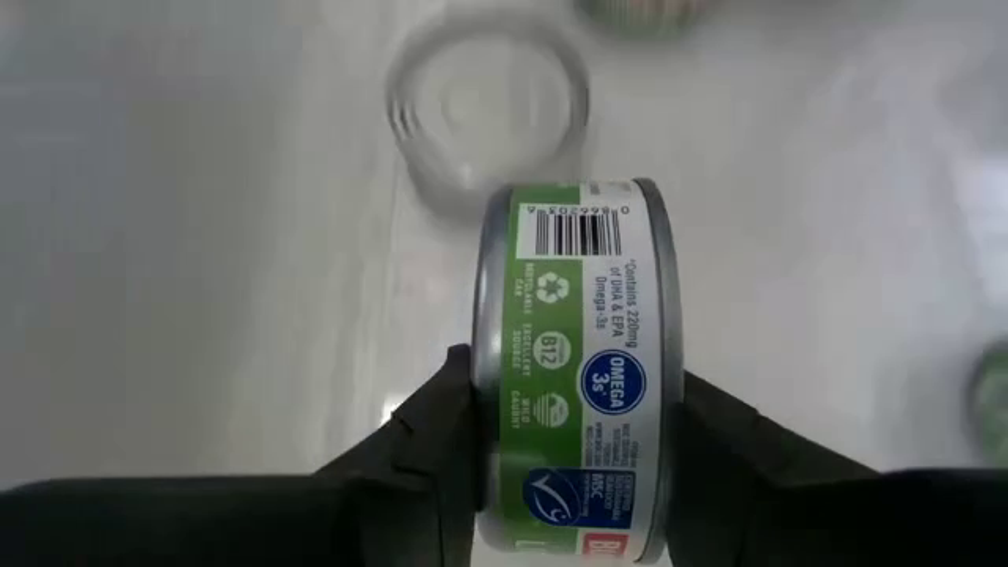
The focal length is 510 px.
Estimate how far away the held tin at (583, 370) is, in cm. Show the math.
True span: about 3.3 cm
Edge pixels: (473, 370), (682, 370)
Span in the image = 682 - 473 = 209 px
Depth = focal length * true span / span in the image = 510 * 3.3 / 209 = 8.1 cm
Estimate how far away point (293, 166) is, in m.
0.237
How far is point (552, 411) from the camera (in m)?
0.078
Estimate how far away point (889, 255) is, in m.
0.229
